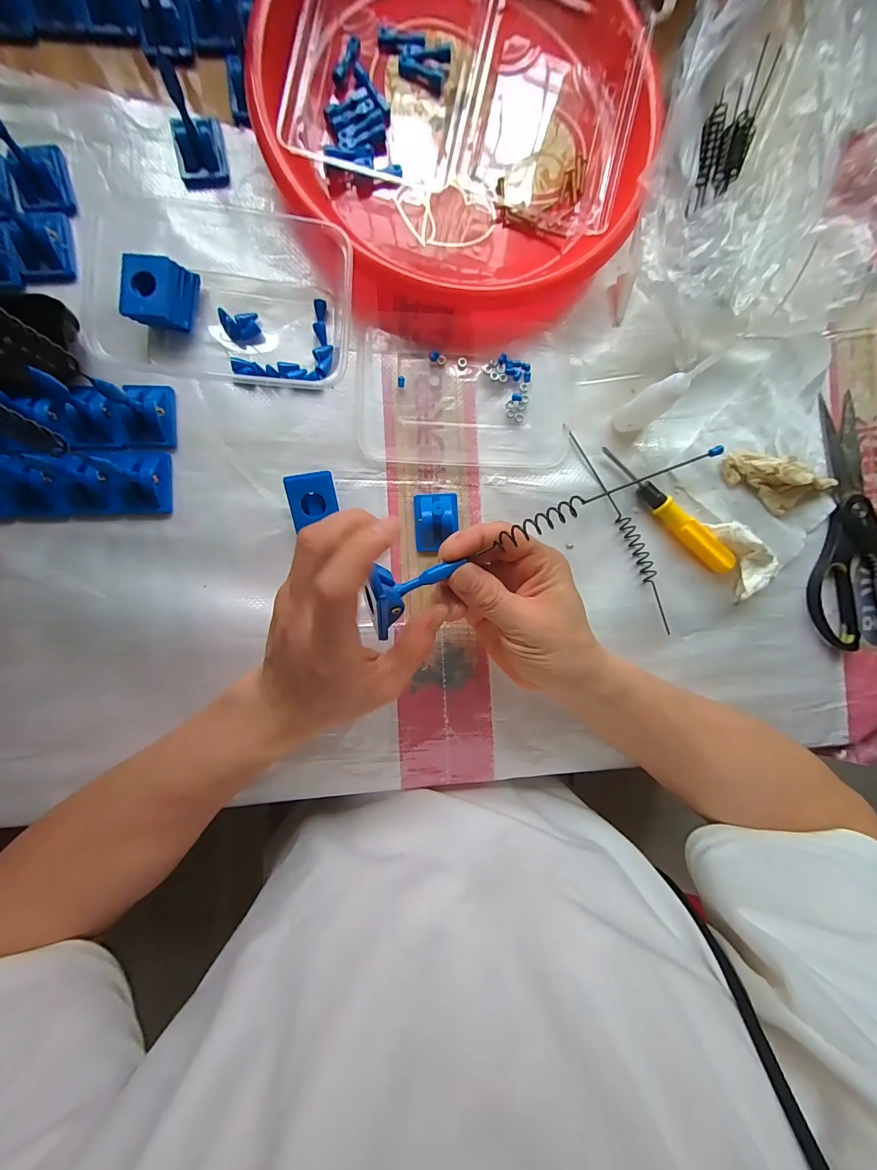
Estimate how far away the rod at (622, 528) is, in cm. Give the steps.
Edges: (567, 430), (670, 633)
Real span ≈ 18.9 cm
Span in pixels = √((670 − 567)² + (633 − 430)²) = 228 px
Focal length ≈ 400 px
Depth = focal length × real span ÷ span in pixels = 400 × 18.9 ÷ 228 = 33.2 cm
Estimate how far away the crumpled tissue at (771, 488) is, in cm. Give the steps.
Edges: (721, 463), (835, 487)
Real span ≈ 9.6 cm
Span in pixels = √((835 − 721)² + (487 − 463)²) = 116 px
Depth = focal length × real span ÷ span in pixels = 400 × 9.6 ÷ 116 = 33.1 cm
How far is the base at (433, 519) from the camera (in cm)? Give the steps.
Edges: (436, 493), (436, 553)
Real span ≈ 4.7 cm
Span in pixels = 553 − 493 = 60 px
Depth = focal length × real span ÷ span in pixels = 400 × 4.7 ÷ 60 = 31.3 cm
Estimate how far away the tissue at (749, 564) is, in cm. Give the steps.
Edges: (717, 523), (749, 599)
Real span ≈ 6.6 cm
Span in pixels = √((749 − 717)² + (599 − 523)²) = 82 px
Depth = focal length × real span ÷ span in pixels = 400 × 6.6 ÷ 82 = 32.2 cm
